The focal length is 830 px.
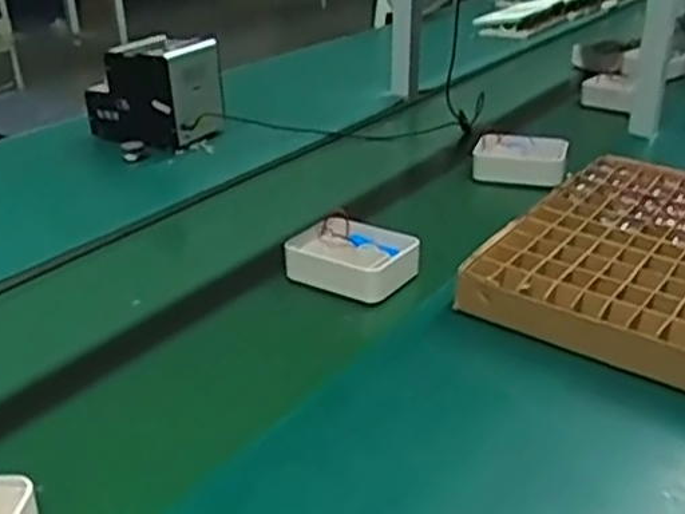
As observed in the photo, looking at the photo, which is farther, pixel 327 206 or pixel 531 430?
pixel 327 206

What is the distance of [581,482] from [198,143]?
0.830 m

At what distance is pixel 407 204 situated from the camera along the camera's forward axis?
131.2cm

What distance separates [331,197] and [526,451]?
2.567 ft

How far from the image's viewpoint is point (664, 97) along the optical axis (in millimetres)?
1585

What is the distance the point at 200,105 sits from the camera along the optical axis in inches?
50.12

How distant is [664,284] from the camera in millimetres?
798

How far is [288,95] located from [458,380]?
1081 mm

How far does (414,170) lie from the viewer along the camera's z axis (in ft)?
4.566

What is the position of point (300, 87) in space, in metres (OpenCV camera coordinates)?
(-0.086, -0.345, 1.702)

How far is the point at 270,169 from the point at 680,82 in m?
0.775

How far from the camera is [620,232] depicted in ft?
2.939

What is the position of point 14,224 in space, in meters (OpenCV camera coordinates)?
(-0.424, -0.042, 1.083)

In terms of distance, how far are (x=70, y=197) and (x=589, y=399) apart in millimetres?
751

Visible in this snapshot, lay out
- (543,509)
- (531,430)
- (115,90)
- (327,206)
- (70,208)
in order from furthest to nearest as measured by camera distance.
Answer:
(327,206)
(115,90)
(70,208)
(531,430)
(543,509)

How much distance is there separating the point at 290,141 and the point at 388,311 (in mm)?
507

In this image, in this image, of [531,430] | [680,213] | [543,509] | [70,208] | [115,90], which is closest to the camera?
[543,509]

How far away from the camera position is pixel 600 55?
6.353 feet

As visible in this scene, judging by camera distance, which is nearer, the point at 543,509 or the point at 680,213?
the point at 543,509

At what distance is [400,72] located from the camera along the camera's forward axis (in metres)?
1.518

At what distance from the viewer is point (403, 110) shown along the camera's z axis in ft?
4.794

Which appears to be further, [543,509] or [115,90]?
[115,90]

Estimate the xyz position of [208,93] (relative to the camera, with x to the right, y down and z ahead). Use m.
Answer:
(-0.207, -0.252, 1.286)
